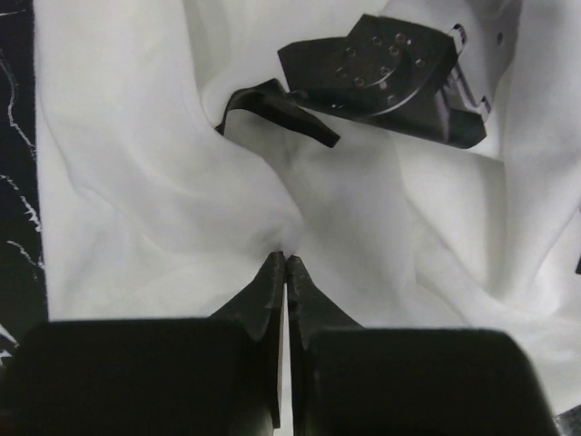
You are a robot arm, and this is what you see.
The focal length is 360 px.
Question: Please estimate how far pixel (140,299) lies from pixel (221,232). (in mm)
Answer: ~63 millimetres

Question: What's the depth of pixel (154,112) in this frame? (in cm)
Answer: ~15.1 centimetres

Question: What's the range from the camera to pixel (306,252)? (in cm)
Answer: ~16.7 centimetres

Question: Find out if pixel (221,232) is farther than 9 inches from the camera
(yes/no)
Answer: no

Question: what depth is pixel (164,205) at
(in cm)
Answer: ~16.3 centimetres

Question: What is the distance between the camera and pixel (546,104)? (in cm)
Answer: ~9.6 centimetres

